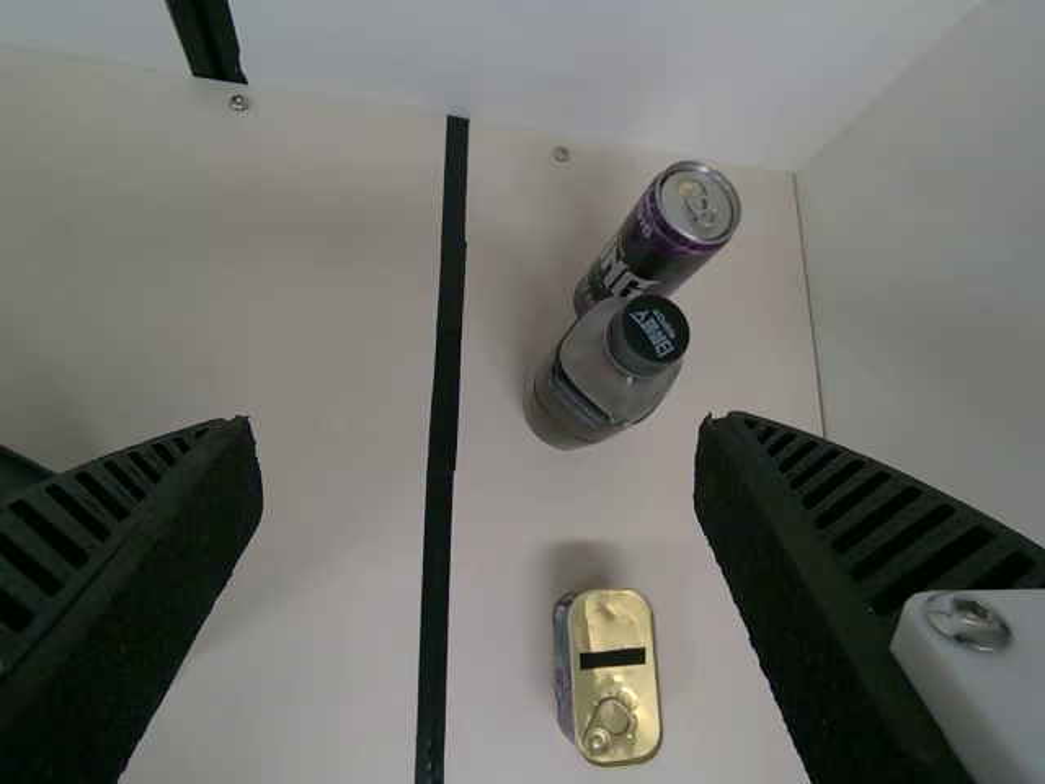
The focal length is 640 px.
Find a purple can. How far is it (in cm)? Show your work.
Pixel: (663, 236)
Endpoints: (621, 225), (691, 274)
Size in pixels = √((691 - 621)² + (274 - 225)²) = 85 px
Physical size ≈ 5.2 cm
Distance = focal length · physical size / size in pixels = 640 · 5.2 / 85 = 39.2 cm
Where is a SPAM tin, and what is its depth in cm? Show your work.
Pixel: (613, 680)
Endpoints: (558, 681), (657, 674)
Size in pixels = √((657 - 558)² + (681 - 674)²) = 99 px
Physical size ≈ 6.2 cm
Distance = focal length · physical size / size in pixels = 640 · 6.2 / 99 = 40.1 cm
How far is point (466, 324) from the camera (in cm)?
47.9
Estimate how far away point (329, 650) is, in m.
0.40
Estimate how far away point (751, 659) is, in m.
0.46
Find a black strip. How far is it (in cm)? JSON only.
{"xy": [441, 425], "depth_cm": 45.4}
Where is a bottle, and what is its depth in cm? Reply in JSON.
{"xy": [603, 374], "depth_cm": 34.7}
